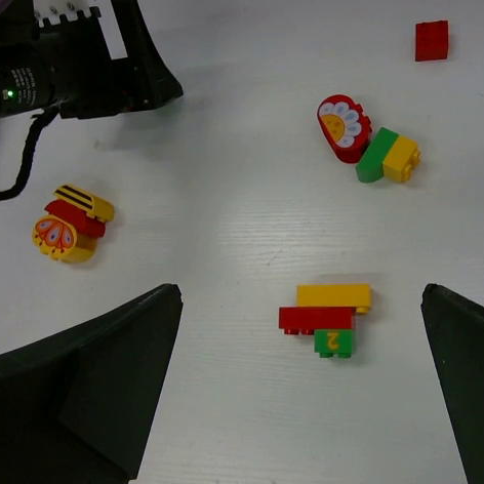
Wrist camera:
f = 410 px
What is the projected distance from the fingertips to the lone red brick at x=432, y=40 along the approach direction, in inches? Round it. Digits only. 13
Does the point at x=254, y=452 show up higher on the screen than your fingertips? no
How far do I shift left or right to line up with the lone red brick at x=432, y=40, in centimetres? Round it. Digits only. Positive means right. 13
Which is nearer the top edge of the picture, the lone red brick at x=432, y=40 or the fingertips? the lone red brick at x=432, y=40
